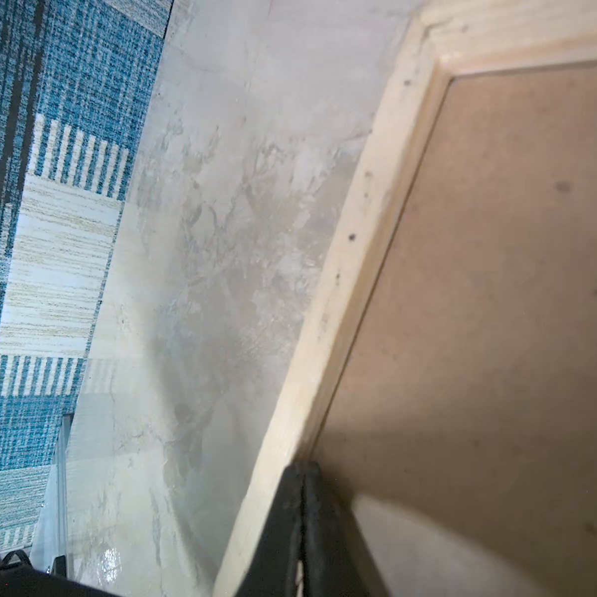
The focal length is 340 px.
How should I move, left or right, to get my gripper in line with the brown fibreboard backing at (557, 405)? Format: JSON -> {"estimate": "right"}
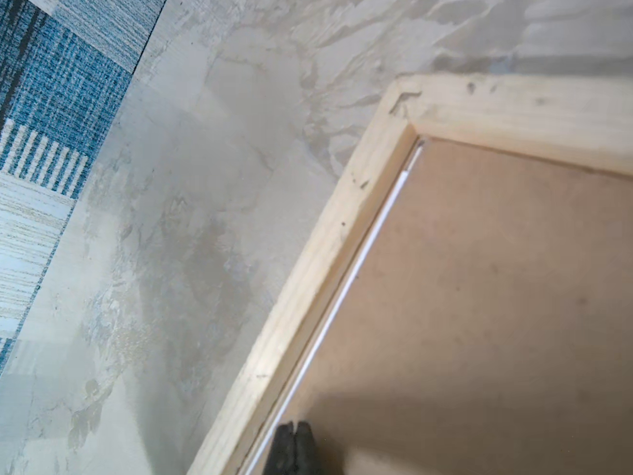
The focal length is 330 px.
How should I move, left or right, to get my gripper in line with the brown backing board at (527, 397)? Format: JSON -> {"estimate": "right"}
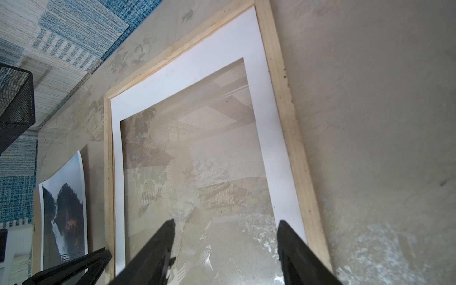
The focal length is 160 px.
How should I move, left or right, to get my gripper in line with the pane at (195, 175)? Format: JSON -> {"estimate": "left"}
